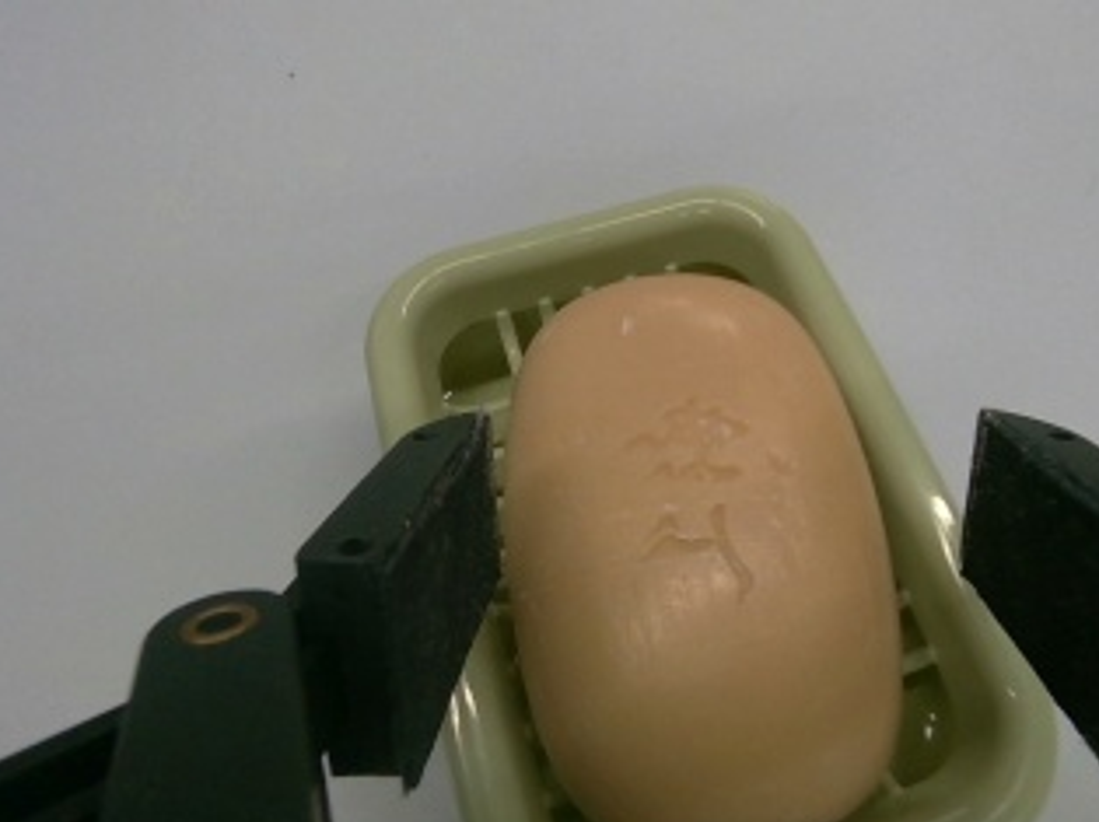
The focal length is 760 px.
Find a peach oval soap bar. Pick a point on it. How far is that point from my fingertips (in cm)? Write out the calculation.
Where the fingertips would meet: at (716, 470), depth: about 11.4 cm
Peach oval soap bar: at (698, 578), depth: about 10.2 cm
Ahead = object depth - fingertip depth = 10.2 - 11.4 = -1.2 cm
Right of the fingertips: about -0.3 cm
Down from the fingertips: about 1.4 cm
Total distance = sqrt(ahead^2 + right^2 + down^2) = sqrt((-1.2)^2 + (-0.3)^2 + 1.4^2) = 1.9 cm
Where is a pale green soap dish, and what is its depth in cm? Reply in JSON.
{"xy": [463, 309], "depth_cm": 14.5}
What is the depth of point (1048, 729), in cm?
10.7
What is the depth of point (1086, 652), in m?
0.075
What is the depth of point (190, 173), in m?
0.192
